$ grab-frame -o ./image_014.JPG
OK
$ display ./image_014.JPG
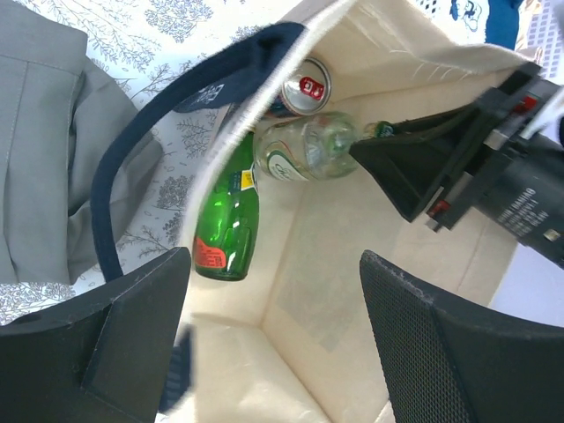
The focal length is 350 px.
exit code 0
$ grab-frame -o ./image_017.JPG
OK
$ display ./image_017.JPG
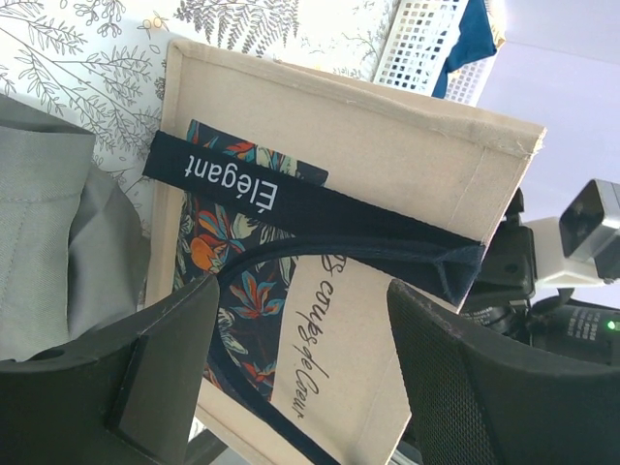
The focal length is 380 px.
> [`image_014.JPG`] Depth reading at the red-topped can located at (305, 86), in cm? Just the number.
31.1
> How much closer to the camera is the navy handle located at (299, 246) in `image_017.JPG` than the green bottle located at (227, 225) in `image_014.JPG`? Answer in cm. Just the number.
13.2
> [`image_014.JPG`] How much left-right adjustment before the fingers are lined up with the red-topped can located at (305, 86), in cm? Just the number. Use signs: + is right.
+2.7
